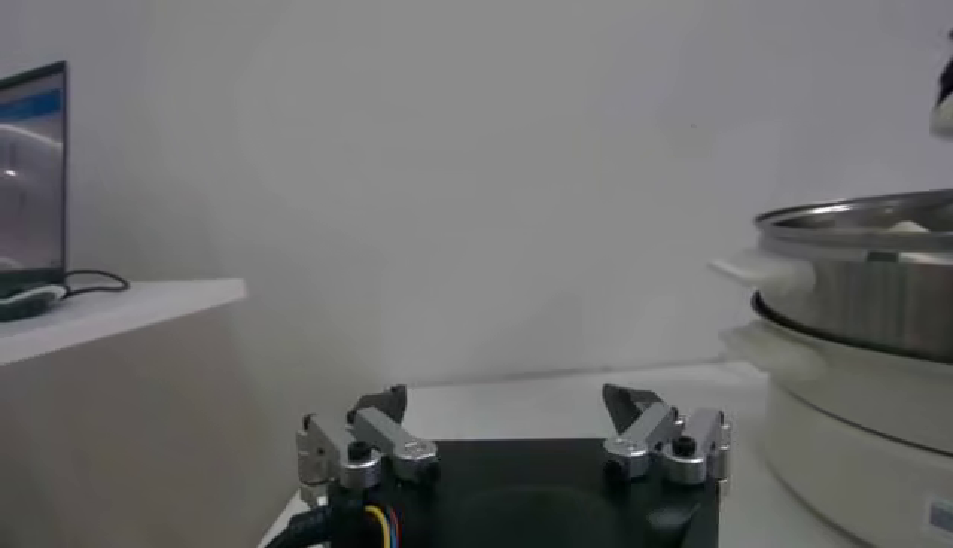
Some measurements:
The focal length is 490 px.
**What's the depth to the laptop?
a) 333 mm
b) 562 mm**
b

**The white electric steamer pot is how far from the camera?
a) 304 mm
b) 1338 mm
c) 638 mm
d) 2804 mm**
a

